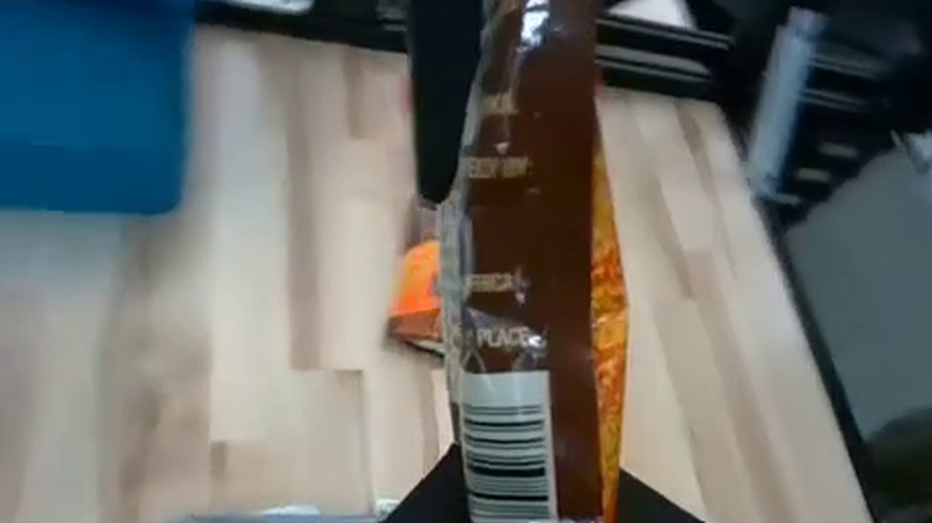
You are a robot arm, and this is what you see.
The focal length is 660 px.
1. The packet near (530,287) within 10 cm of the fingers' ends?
yes
